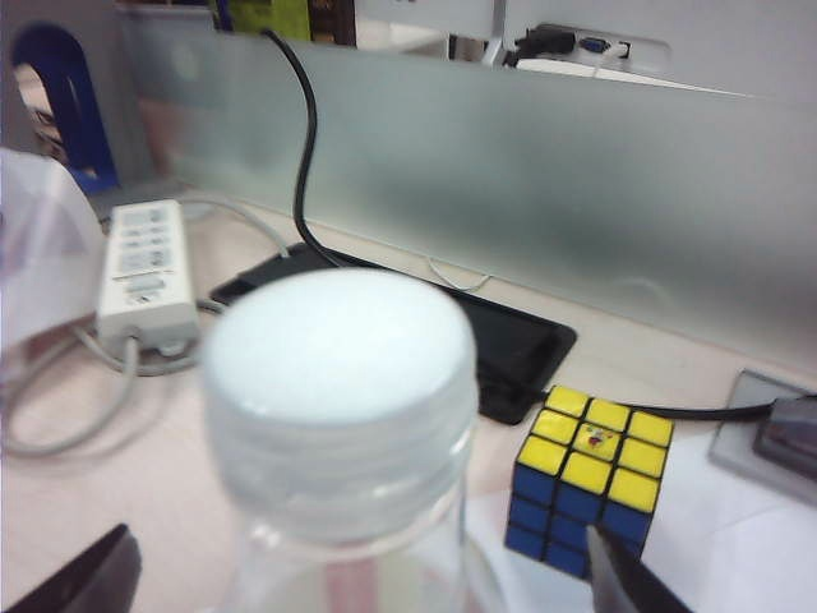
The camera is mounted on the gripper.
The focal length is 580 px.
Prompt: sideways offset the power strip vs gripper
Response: 6.7 inches to the left

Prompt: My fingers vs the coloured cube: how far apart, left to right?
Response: 3.2 inches to the right

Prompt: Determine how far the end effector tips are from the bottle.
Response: 1.4 inches

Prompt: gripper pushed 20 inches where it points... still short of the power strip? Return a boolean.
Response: false

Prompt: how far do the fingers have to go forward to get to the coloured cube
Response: 4.5 inches

